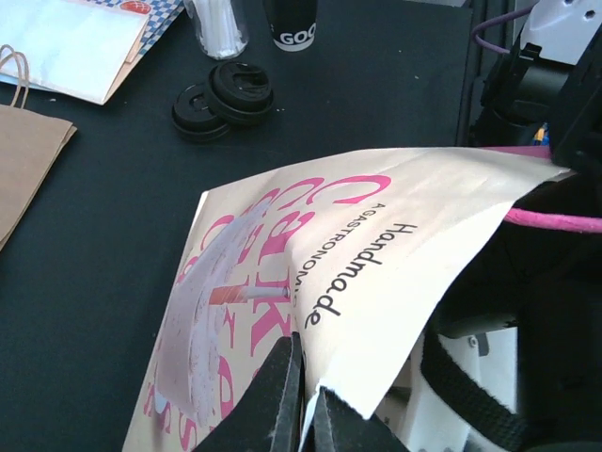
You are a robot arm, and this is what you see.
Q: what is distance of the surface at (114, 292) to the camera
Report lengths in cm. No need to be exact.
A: 40
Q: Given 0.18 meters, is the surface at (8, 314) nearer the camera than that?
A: no
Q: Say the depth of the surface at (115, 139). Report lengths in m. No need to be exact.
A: 0.49
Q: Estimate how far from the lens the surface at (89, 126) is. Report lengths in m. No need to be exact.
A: 0.50
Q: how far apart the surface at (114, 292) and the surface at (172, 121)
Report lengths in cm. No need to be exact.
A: 22
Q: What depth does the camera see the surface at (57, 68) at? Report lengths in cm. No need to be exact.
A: 51
